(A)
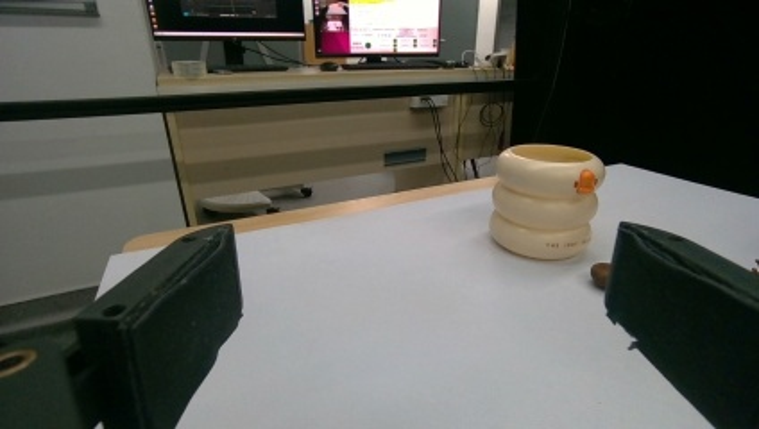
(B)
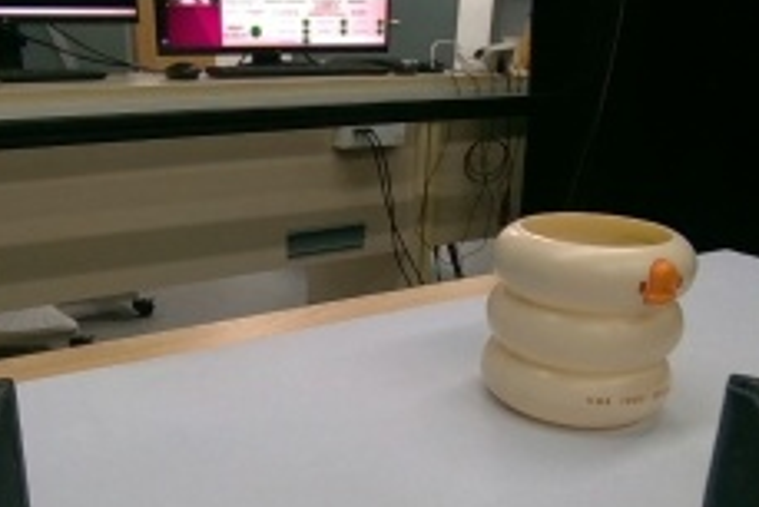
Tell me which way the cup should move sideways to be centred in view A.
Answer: left
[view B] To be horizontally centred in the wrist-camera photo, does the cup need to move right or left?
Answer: left
